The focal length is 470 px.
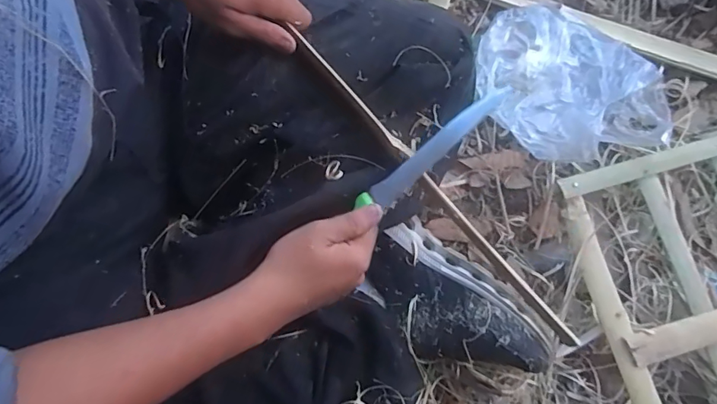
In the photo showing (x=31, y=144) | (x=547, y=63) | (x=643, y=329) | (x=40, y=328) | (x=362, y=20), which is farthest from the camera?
(x=547, y=63)

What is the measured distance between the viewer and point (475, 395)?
1.647ft

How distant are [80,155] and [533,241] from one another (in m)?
0.475

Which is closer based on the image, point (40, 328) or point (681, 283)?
point (40, 328)

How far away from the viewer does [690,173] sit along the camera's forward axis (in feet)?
1.808

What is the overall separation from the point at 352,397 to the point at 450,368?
0.349ft

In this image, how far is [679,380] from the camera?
1.642 feet

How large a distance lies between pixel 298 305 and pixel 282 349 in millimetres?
87

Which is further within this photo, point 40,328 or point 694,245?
point 694,245

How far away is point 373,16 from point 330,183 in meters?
0.158

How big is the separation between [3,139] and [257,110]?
0.201 metres

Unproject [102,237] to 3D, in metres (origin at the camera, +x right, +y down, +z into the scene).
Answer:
(-0.223, 0.031, 0.412)

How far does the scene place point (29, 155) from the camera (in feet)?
0.949

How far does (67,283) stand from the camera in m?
0.388

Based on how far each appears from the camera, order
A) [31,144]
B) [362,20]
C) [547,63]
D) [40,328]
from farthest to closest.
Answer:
[547,63] > [362,20] > [40,328] > [31,144]

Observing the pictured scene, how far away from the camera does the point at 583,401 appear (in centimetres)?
50.7

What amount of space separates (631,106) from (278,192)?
1.371 ft

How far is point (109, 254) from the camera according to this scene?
1.356 feet

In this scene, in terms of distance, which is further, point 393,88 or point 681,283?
point 681,283

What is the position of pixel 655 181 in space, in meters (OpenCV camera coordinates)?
(0.336, -0.023, 0.534)

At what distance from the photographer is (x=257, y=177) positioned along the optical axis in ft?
1.491

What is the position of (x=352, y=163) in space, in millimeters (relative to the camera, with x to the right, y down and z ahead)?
(-5, -34, 416)

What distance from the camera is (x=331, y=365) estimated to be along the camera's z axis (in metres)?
0.432
